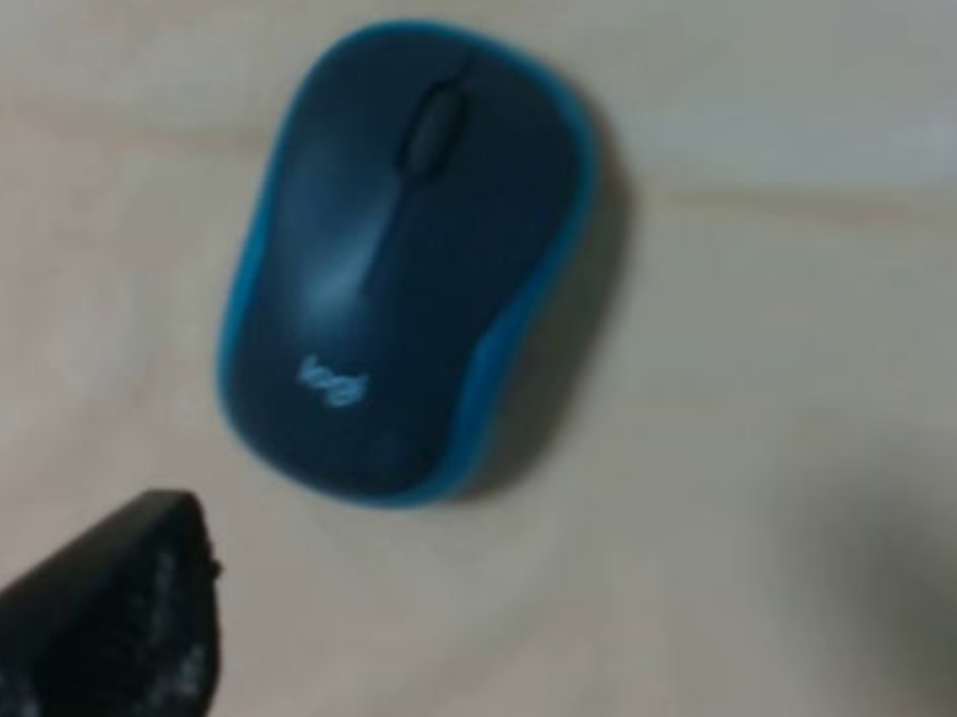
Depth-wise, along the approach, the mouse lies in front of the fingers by 11.0cm.
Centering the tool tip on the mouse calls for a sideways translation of 3.7cm to the left.
